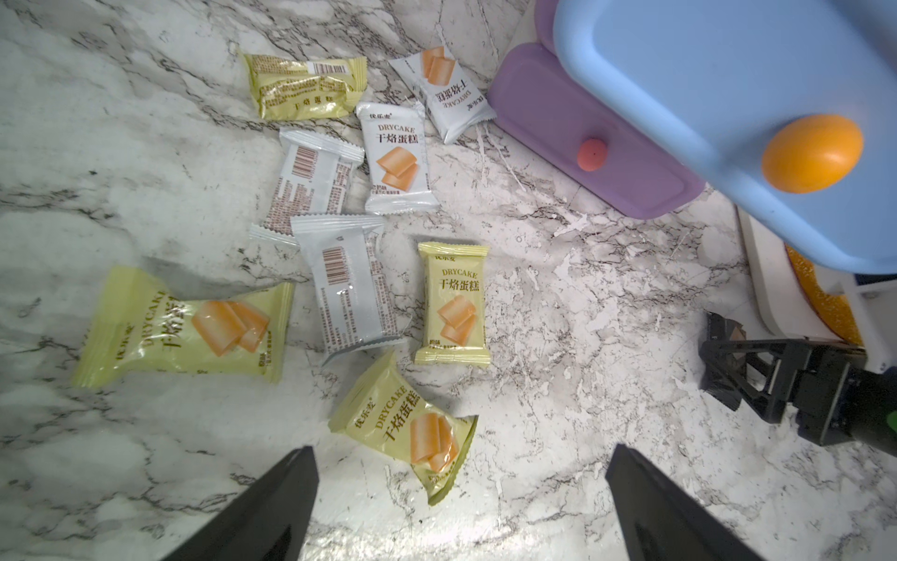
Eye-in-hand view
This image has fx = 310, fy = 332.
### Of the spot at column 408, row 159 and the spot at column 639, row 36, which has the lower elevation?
It's the spot at column 408, row 159.

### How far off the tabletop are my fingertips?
The drop is 4.6 inches.

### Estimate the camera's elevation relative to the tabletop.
The camera is at 8.5 inches.

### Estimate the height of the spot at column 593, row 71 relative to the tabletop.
Its height is 5.7 inches.

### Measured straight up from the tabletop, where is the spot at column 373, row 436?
It's 0.7 inches up.

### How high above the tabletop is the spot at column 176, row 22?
It's 0.0 inches up.

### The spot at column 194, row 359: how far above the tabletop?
It's 0.9 inches up.

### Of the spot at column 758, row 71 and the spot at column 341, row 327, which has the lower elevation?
The spot at column 341, row 327 is lower.

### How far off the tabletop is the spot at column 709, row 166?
It's 5.7 inches up.

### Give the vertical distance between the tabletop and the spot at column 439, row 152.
It's 0.0 inches up.

